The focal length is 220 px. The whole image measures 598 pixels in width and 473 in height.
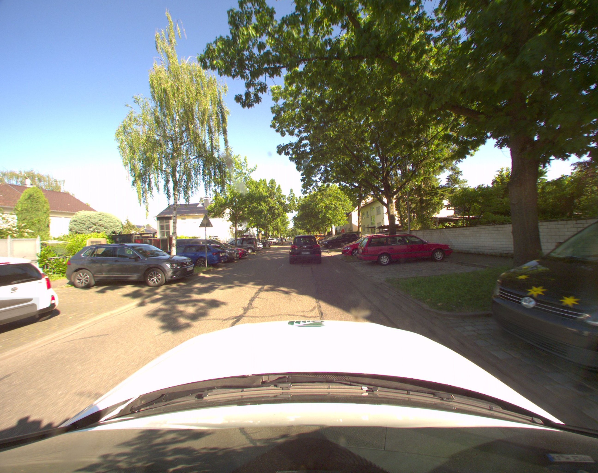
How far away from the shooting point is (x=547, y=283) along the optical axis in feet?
8.83

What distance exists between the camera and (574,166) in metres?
16.3

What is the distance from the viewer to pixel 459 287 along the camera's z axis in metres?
5.18

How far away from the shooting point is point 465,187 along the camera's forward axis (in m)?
14.5

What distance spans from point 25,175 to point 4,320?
41741 millimetres

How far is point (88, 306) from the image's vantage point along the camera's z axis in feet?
21.3

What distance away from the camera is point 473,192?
12.4 meters

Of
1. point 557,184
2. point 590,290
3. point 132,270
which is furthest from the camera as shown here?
point 557,184

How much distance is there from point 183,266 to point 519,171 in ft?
37.1

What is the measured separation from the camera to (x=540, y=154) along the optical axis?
4.89 metres

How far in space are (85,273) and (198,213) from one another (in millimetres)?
34007

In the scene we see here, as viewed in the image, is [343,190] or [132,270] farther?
[343,190]

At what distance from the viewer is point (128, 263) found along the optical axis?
8458 millimetres

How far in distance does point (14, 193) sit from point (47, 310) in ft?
104

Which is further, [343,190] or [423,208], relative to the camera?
[343,190]

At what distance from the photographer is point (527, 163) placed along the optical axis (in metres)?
5.56

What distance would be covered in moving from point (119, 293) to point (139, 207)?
17.9ft

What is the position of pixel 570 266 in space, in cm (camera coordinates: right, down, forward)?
(330, 38, 276)

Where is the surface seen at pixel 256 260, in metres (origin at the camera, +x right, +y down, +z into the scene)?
(-3.65, 1.97, 17.42)

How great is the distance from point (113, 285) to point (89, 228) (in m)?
15.3

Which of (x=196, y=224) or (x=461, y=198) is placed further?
(x=196, y=224)

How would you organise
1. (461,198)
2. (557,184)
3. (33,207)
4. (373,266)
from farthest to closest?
(557,184) > (33,207) > (461,198) > (373,266)

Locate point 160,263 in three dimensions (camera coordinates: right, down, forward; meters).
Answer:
(-5.46, 1.05, 8.55)
